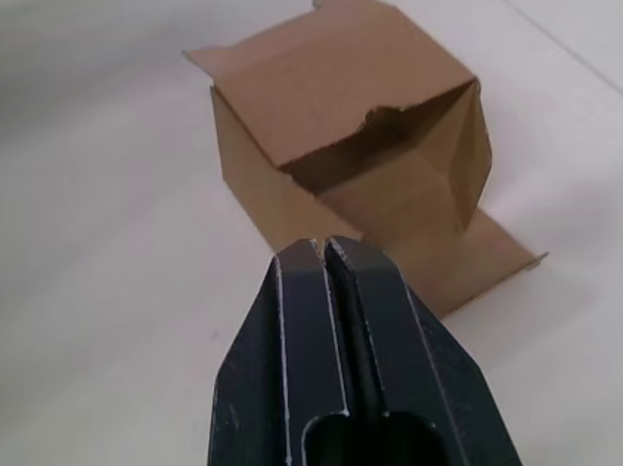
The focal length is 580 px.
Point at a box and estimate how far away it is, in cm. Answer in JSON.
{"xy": [350, 130], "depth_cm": 22.8}
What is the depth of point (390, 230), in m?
0.27
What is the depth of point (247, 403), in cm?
6.2
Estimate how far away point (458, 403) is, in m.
0.06
